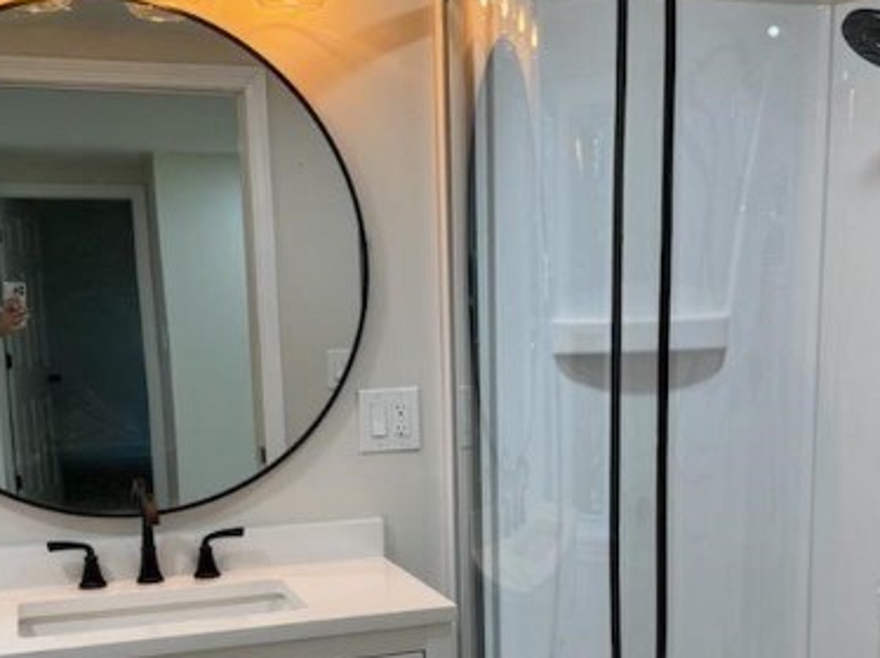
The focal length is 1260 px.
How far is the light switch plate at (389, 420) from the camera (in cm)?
257.6
